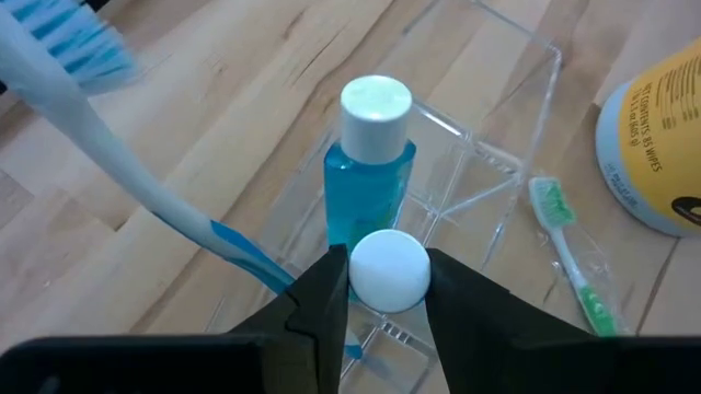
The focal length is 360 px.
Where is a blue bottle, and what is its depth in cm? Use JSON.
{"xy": [368, 160], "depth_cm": 12.4}
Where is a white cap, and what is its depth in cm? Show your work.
Position in the image: (376, 96)
Endpoints: (376, 76), (376, 163)
Span in the image = 163 - 76 = 87 px
Actual span ≈ 2.9 cm
Distance from the camera = focal length · actual span / span in the image = 360 · 2.9 / 87 = 12.0 cm
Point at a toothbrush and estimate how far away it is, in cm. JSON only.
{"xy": [555, 217], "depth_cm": 19.7}
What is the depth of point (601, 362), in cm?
3.9
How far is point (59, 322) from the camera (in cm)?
17.0
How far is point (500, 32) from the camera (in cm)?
23.4
